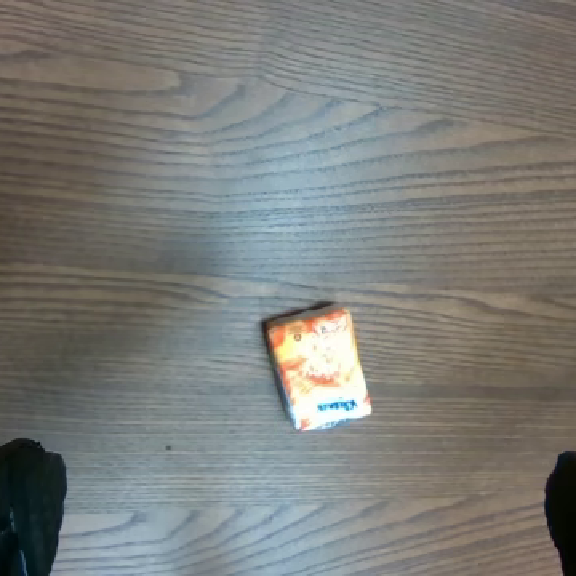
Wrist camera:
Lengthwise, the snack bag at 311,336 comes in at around eight centimetres.
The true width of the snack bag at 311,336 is five centimetres.
